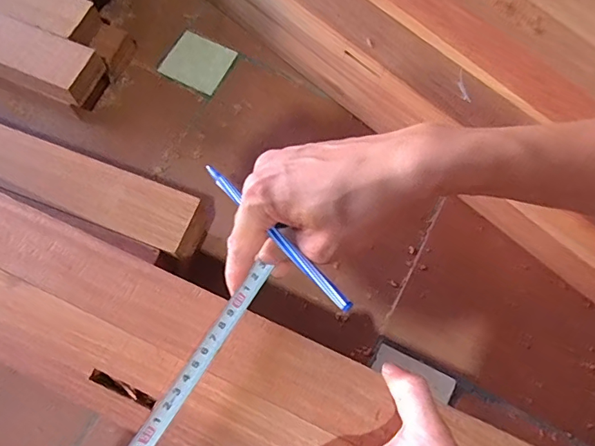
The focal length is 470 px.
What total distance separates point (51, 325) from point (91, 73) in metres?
0.306

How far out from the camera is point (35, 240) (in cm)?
34.2

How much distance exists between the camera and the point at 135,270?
0.336 meters

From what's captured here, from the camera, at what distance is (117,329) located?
12.70 inches

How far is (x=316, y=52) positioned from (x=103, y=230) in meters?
0.300

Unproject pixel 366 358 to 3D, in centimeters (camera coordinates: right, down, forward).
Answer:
(7.0, 13.8, 47.5)

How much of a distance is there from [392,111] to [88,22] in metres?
0.358

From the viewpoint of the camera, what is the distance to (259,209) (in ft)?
0.911

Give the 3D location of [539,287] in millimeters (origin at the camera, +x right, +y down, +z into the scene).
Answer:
(264, 70, 506)

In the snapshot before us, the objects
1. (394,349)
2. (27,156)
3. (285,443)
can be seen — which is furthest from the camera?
(394,349)

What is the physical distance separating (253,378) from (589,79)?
1.253ft

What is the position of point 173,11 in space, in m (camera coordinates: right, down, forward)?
(-0.163, -0.278, 0.610)

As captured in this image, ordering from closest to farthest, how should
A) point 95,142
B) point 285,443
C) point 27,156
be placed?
1. point 285,443
2. point 27,156
3. point 95,142

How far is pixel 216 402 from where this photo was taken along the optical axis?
30.8 cm

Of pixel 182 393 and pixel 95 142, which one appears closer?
pixel 182 393

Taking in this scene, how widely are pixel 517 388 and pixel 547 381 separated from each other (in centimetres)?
3.3

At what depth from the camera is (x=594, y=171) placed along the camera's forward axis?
248 millimetres

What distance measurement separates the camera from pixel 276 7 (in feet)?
1.695

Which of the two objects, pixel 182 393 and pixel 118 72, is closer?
pixel 182 393

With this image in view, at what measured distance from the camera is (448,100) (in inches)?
17.77

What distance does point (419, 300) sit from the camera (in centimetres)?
50.1

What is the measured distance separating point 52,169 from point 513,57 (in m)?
0.429

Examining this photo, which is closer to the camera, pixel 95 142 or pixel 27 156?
pixel 27 156
